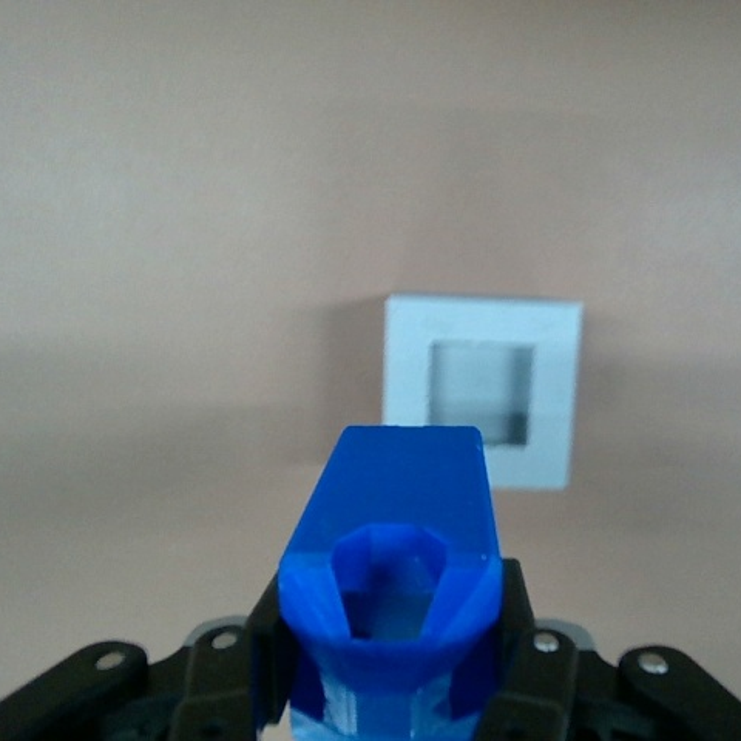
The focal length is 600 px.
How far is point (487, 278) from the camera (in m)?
0.352
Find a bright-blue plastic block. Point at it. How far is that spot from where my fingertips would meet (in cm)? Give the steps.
Where the fingertips would meet: at (409, 575), depth ≈ 15.5 cm
Bright-blue plastic block: at (389, 570), depth ≈ 13.8 cm
Forward = object depth - fingertip depth = 13.8 - 15.5 = -1.7 cm
Right of the fingertips ≈ -0.4 cm
Down from the fingertips ≈ -0.7 cm
Total distance = √(forward² + right² + down²) = √((-1.7)² + (-0.4)² + (-0.7)²) = 1.9 cm
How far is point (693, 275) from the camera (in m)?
0.360
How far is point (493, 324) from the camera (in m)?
0.276
